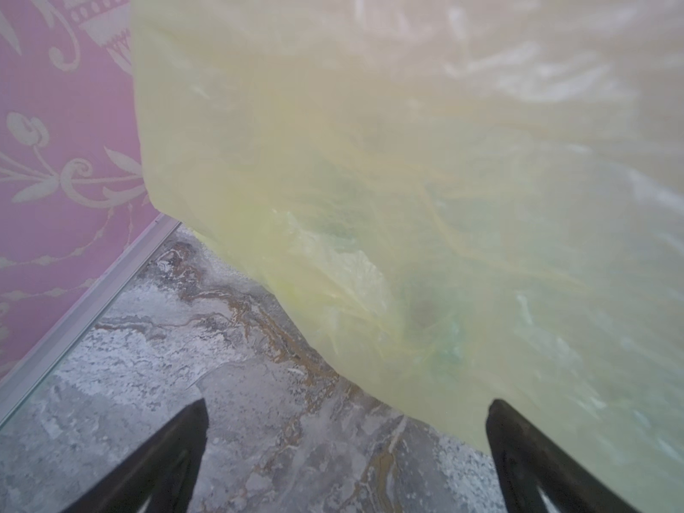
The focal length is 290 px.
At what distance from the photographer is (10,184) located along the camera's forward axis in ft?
0.576

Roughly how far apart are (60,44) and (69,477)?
222 mm

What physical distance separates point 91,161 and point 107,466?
0.606 ft

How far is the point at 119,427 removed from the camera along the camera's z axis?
15.4cm

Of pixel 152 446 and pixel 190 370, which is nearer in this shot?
pixel 152 446

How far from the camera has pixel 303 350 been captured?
17.7 cm

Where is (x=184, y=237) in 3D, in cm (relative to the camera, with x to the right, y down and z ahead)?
(-11.9, -1.4, 21.9)

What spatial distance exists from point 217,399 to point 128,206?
181 millimetres

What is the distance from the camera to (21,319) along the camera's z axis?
0.202 m

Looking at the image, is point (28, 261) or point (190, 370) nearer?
point (190, 370)

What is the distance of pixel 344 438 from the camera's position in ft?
0.488

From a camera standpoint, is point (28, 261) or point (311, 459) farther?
point (28, 261)

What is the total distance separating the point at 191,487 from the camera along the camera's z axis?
8.5 centimetres

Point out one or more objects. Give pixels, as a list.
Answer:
- bag (428, 178)

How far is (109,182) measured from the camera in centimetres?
22.7

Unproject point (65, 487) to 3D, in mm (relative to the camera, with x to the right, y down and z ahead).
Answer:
(-132, 103, 141)

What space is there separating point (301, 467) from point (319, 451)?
0.011 meters

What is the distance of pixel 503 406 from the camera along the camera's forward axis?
85 mm
